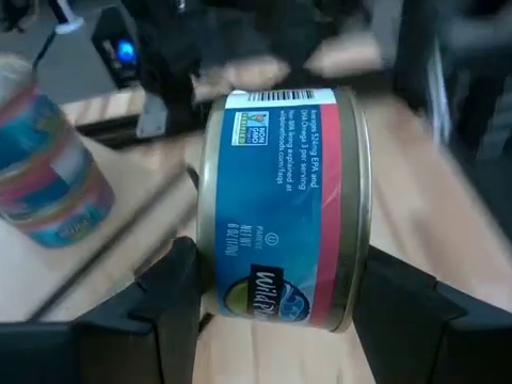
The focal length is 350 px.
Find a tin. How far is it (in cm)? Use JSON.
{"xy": [283, 223], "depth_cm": 8.6}
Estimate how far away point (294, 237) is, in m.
0.087
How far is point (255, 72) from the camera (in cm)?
66.9
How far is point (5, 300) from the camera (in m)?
0.262
